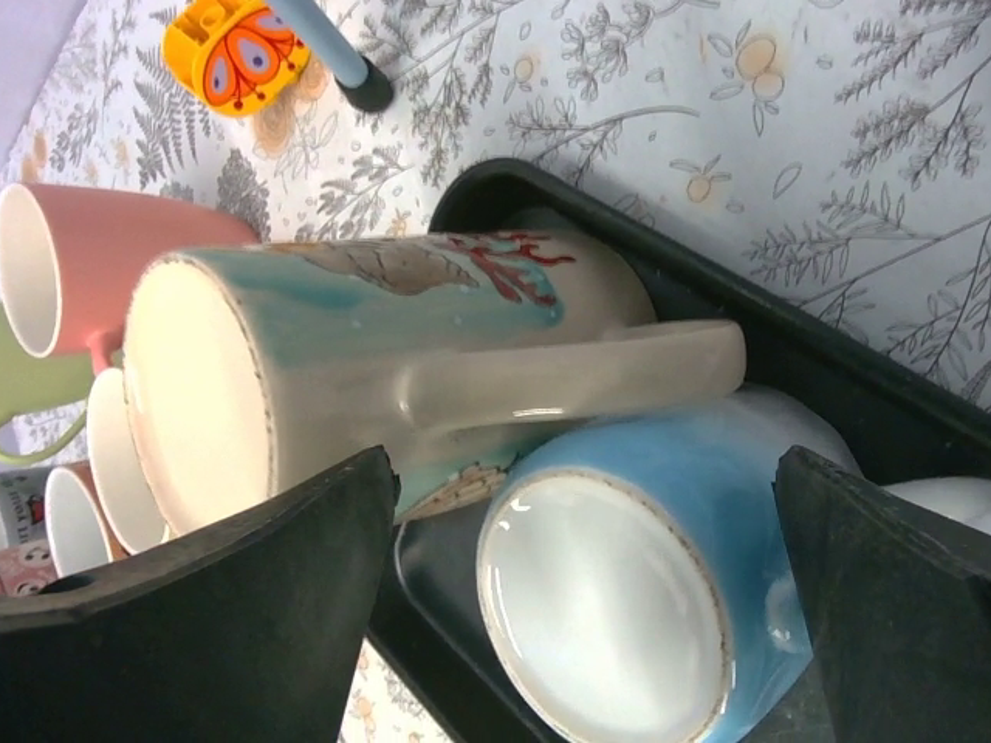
**Question:** Suppose you stand behind the camera facing the same way. Which shoulder, right or left, is the flowery cloth at x=943, y=161 farther from?
**Answer:** left

**Question:** If the image were rotated 180 degrees, which side would the black tray at x=915, y=432 be on, left or right?
**Answer:** left

